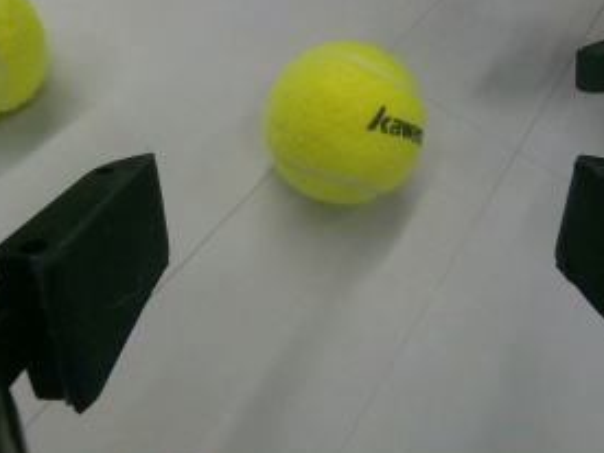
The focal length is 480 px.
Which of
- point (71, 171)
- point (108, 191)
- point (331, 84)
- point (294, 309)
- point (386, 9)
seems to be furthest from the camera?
point (386, 9)

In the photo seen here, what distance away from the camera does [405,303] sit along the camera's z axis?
199 mm

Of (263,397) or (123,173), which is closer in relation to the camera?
(123,173)

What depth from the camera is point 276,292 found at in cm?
19.6

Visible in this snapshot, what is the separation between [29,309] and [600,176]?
0.10 meters

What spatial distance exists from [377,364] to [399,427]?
2.4 centimetres

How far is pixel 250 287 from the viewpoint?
0.643ft

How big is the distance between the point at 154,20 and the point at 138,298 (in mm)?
224

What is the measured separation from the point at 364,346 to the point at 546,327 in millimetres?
82

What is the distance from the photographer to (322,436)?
170 mm

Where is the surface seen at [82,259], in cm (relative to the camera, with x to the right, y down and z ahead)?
(-3.3, 0.5, 7.3)

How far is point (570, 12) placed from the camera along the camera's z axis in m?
0.32

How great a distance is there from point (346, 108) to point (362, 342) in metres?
0.09

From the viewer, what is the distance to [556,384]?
187 mm

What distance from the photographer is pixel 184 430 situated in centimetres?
16.8

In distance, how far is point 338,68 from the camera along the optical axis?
172mm

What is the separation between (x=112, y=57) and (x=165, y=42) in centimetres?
2.9

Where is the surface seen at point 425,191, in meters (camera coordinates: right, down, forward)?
(0.061, -0.017, 0.228)

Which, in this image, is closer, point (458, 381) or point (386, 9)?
point (458, 381)

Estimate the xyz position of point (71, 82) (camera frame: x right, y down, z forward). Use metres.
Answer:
(-0.113, -0.071, 0.240)

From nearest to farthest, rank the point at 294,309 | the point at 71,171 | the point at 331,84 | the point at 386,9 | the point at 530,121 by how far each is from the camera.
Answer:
the point at 331,84 < the point at 294,309 < the point at 71,171 < the point at 530,121 < the point at 386,9

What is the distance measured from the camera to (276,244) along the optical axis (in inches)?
8.15

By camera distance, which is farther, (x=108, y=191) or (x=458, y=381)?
(x=458, y=381)
